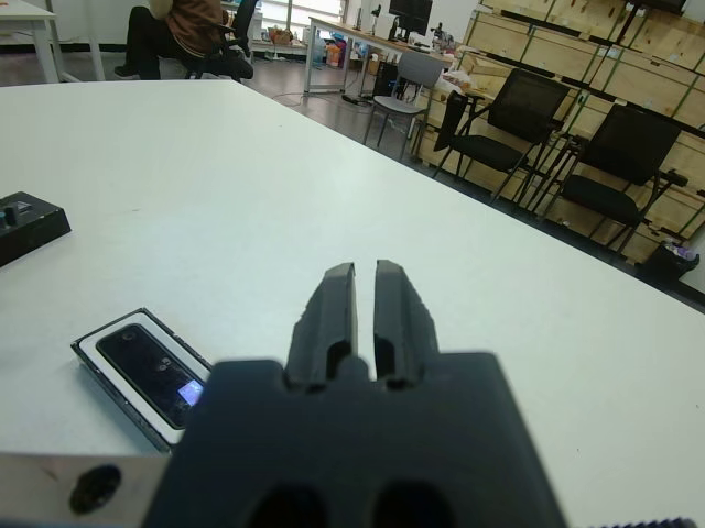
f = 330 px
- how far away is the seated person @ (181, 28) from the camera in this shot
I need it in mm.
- 2282 millimetres
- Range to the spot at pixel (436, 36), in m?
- 3.756 metres
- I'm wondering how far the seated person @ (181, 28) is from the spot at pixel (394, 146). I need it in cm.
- 191.0 centimetres
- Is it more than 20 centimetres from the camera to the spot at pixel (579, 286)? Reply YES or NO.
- YES
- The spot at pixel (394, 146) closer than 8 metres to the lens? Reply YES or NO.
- YES
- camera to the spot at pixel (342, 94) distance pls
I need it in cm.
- 422.5 centimetres
